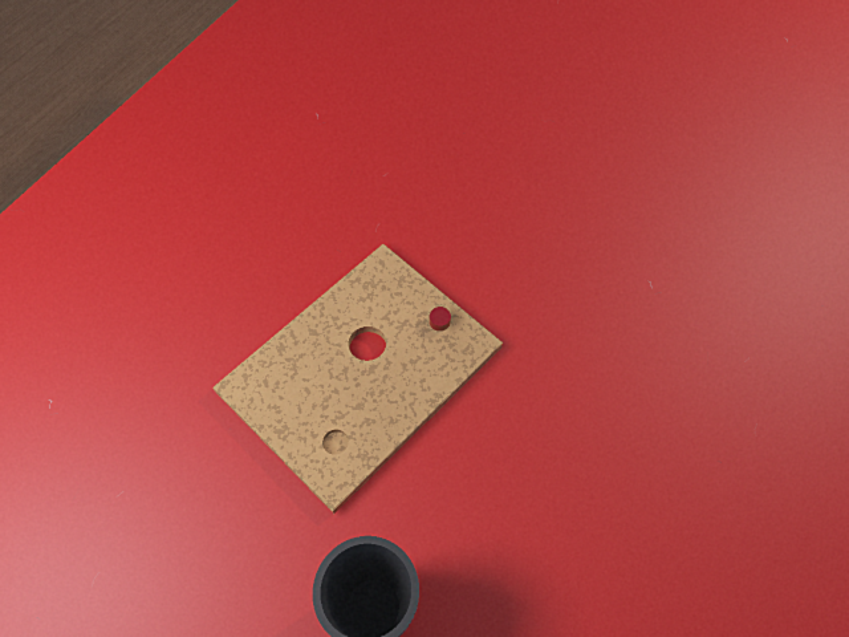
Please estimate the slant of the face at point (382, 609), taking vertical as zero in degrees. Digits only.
90
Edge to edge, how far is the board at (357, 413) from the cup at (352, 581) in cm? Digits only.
3.6
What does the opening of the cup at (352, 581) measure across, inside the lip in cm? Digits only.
4.1
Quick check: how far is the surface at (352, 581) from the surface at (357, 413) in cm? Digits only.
9.6
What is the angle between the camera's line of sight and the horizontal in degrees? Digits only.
62
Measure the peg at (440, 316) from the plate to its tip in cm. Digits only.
0.8
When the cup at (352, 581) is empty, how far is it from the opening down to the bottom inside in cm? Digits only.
6.4
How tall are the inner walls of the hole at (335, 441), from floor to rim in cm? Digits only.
0.5
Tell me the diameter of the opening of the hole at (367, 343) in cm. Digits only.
2.4
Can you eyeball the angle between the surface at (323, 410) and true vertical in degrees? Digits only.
90
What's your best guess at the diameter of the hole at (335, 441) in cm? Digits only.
1.5
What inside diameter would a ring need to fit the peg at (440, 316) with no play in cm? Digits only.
1.4
